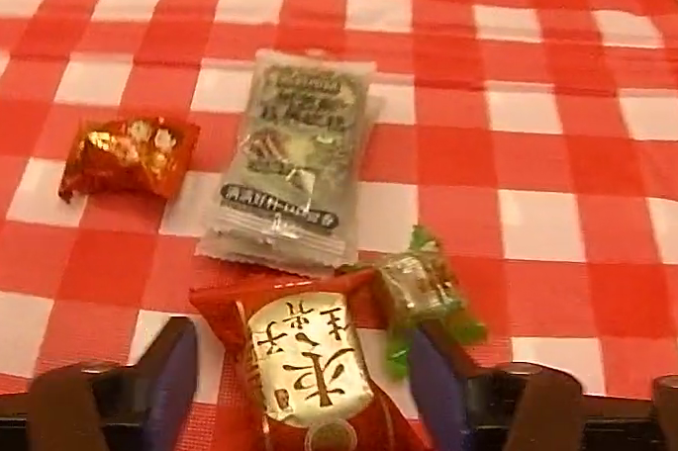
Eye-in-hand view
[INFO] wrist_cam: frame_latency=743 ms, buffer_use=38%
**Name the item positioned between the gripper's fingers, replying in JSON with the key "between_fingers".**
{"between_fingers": "red packet with a gold label"}

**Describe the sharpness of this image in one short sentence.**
The image is somewhat soft and blurry, so fine details are hard to make out.

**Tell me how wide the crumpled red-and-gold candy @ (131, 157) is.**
1.0 inches.

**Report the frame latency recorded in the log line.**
743 ms

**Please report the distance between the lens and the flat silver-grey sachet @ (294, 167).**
9.0 inches.

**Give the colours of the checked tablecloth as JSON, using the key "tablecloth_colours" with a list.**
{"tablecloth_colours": ["red", "white"]}

